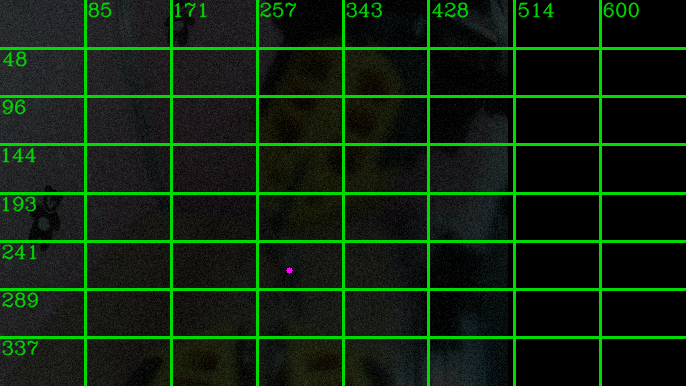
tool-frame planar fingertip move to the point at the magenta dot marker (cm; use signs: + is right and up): +1, +2
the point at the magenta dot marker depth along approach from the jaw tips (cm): 1
